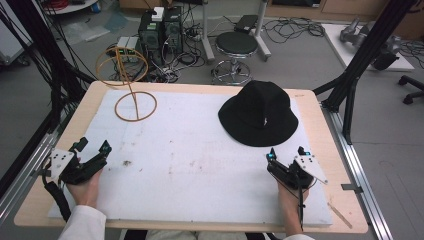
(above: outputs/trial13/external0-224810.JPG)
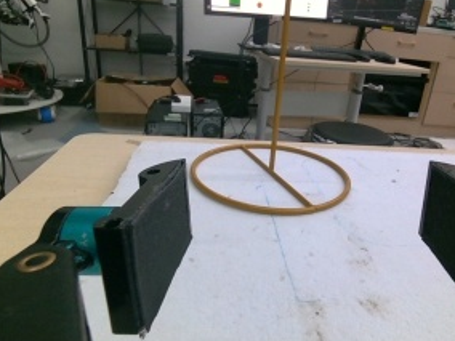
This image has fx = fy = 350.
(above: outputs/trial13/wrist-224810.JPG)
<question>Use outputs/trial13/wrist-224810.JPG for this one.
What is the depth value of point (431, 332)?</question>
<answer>Approximately 0.18 m.</answer>
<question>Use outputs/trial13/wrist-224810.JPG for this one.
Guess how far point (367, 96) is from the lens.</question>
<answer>Approximately 2.70 m.</answer>
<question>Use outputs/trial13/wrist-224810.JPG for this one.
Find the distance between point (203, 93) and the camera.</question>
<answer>Approximately 2.71 m.</answer>
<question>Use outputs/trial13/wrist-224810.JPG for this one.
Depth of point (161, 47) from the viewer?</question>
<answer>Approximately 2.82 m.</answer>
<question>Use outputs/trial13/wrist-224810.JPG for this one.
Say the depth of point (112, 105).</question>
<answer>Approximately 2.50 m.</answer>
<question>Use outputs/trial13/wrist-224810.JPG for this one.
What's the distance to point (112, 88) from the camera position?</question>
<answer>Approximately 2.46 m.</answer>
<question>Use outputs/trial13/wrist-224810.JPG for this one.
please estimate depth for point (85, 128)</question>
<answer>Approximately 2.48 m.</answer>
